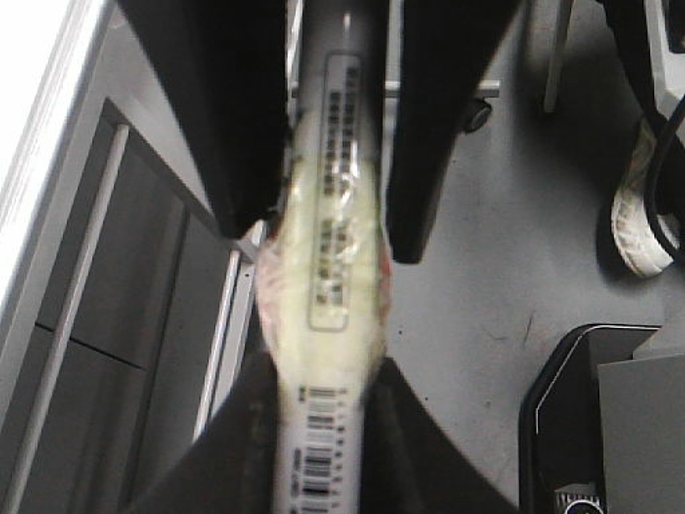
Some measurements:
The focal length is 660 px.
- Work out how far the spot at 50,130 is from the camera's viewpoint. Answer in centimeters. Use a full sentence.
- The spot at 50,130 appears at a camera distance of 33.8 centimeters.
- How much farther than the spot at 367,311 is the spot at 19,336 from the camera, in centimeters? Use a full sentence.
- From the camera, the spot at 19,336 is more distant than the spot at 367,311 by 24.1 centimeters.
- Distance of the spot at 66,31 from the lens, in centimeters? Use a full sentence.
- The camera sees the spot at 66,31 at a depth of 35.6 centimeters.
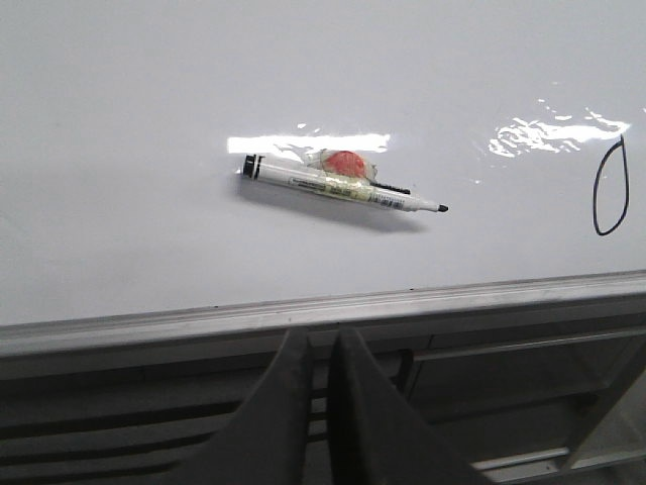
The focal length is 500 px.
- Work out how far the spot at 557,161 is from the camera's viewpoint. Answer in centimeters. Use a full sentence.
- The spot at 557,161 appears at a camera distance of 36.9 centimeters.
- Distance of the spot at 207,395 from the lens, in centimeters? Use a full sentence.
- The camera sees the spot at 207,395 at a depth of 41.6 centimeters.
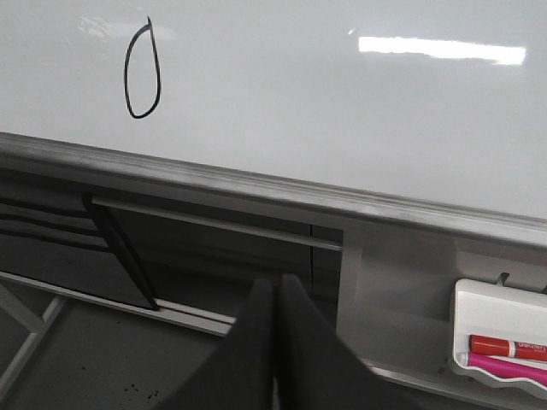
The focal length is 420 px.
- Work out how far the spot at 399,166 is from the camera's viewpoint. Answer in centimeters. Use a full sentence.
- The spot at 399,166 appears at a camera distance of 29.7 centimeters.
- Distance of the spot at 123,88 from the lens, in centimeters? Use a full sentence.
- The camera sees the spot at 123,88 at a depth of 33.9 centimeters.
